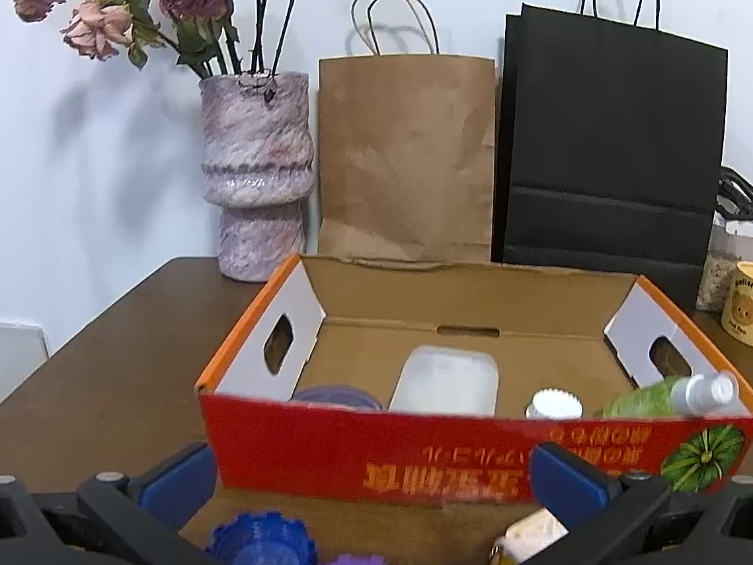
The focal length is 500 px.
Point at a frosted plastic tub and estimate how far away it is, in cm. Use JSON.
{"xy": [447, 380], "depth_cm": 32.0}
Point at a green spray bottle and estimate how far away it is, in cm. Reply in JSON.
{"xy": [669, 396], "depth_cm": 24.2}
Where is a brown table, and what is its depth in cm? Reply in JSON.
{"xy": [100, 386], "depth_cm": 36.8}
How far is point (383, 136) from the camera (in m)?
0.537
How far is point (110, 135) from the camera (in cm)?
62.5
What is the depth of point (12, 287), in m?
0.759
